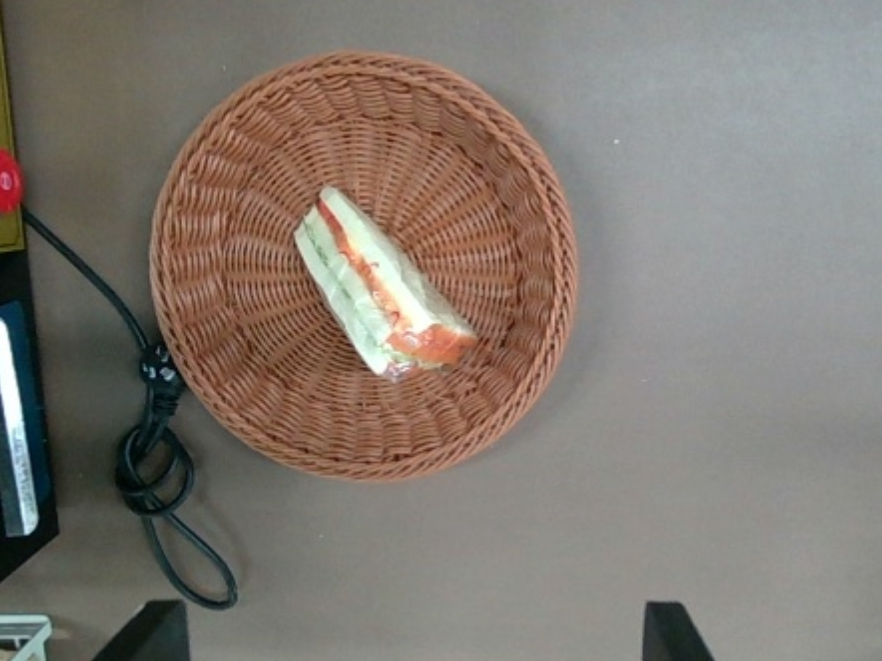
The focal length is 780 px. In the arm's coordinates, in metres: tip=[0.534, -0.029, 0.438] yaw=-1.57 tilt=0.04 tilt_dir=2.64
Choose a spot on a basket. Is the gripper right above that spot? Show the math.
Basket: pixel (392, 130)
Spot straight below the gripper: (469, 331)
Offset right in the image ≈ -0.053 m
Offset up in the image ≈ 0.139 m
Image right, in the arm's axes = (cos(yaw), sin(yaw)) = (cos(-1.57), sin(-1.57)) = (0.001, -1.000)
Image up, in the arm's axes = (-sin(yaw), cos(yaw)) = (1.000, 0.001)
Move = offset right × image right + offset up × image up = -0.053 × (0.001, -1.000) + 0.139 × (1.000, 0.001) = (0.139, 0.053) m
Goal = tip + move = (0.534, -0.029) + (0.139, 0.053) = (0.673, 0.024) m
Length of the move = √(0.139² + 0.053²) = 0.149 m
Lined up (within 0.02 m)? 0.149 ≥ 0.02, so no
